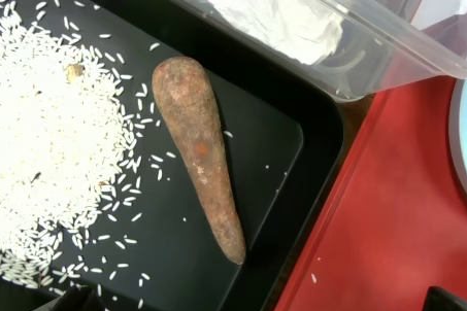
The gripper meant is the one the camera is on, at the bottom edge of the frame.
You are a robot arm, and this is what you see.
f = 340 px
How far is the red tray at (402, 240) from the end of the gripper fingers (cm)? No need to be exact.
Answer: approx. 18 centimeters
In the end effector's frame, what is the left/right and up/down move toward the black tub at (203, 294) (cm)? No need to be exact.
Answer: left: 4 centimeters, down: 8 centimeters
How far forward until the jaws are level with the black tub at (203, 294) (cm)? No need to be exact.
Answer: approx. 9 centimeters
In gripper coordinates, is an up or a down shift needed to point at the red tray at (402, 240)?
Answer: down
